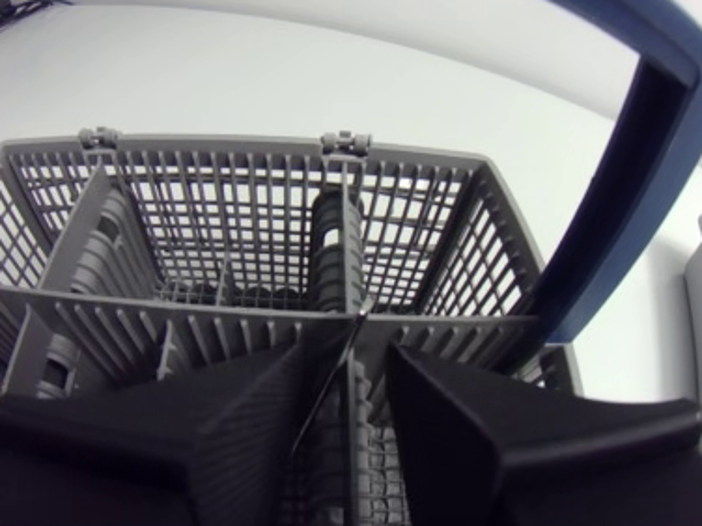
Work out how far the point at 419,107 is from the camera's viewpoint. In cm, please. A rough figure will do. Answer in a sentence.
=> The camera's distance to the point at 419,107 comes out to 40cm.
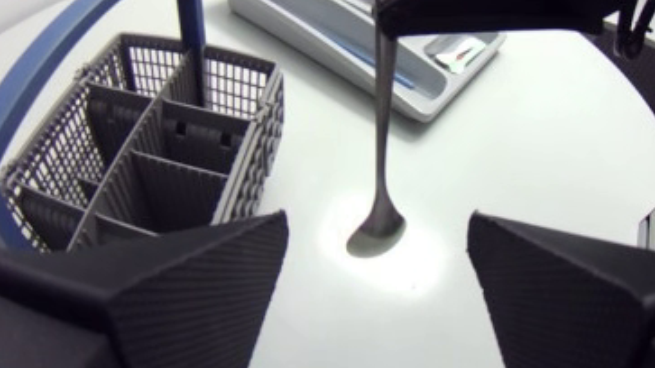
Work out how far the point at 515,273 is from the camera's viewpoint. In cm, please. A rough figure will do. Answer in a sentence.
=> The camera's distance to the point at 515,273 comes out to 7cm.
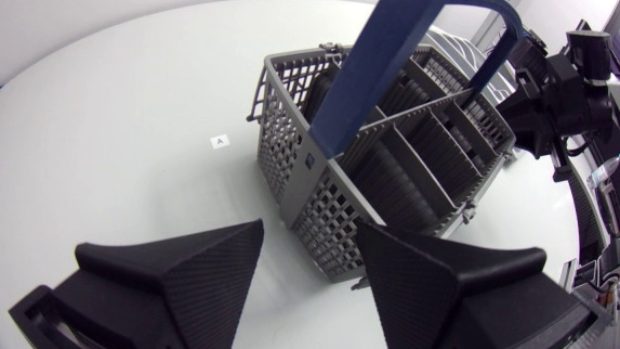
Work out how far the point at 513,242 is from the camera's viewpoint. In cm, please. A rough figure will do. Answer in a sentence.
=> The camera's distance to the point at 513,242 comes out to 28cm.
